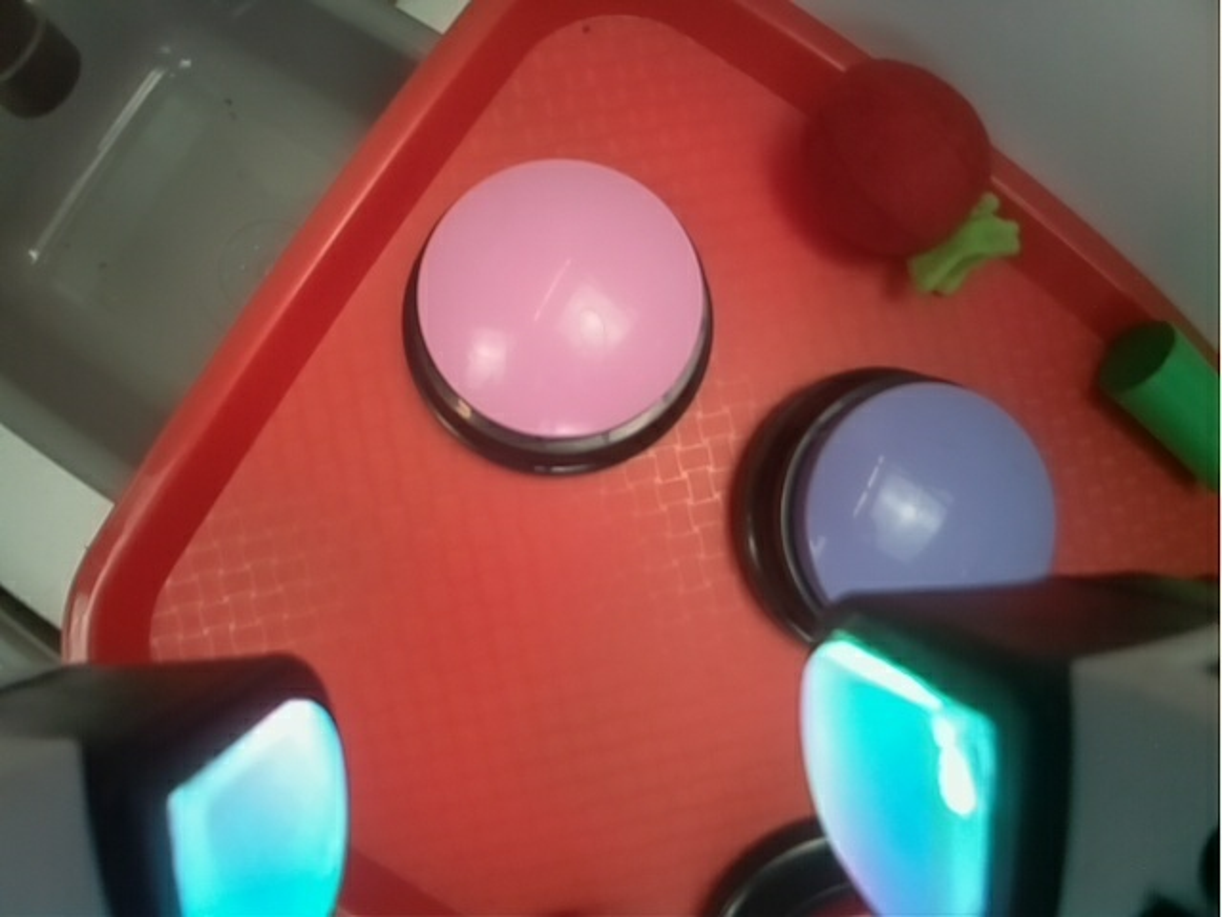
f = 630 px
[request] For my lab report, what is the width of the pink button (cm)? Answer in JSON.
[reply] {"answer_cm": 7}
